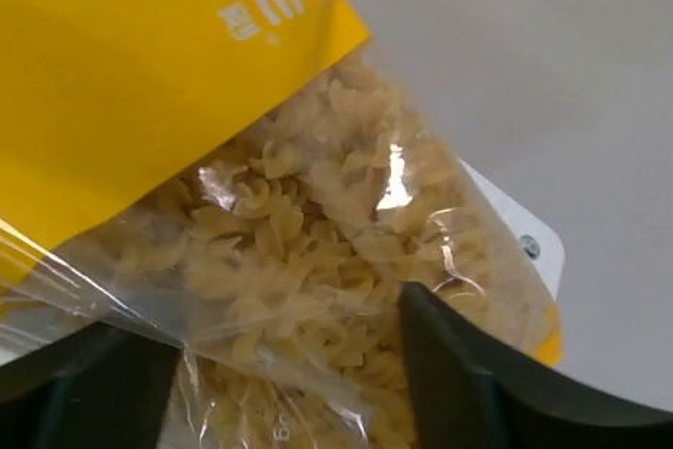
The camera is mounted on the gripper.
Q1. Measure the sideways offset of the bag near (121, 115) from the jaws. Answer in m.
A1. left by 0.032 meters

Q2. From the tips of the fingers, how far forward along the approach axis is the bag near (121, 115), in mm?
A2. 6 millimeters

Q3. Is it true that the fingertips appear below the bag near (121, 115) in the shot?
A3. yes

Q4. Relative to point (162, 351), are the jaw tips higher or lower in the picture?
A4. higher

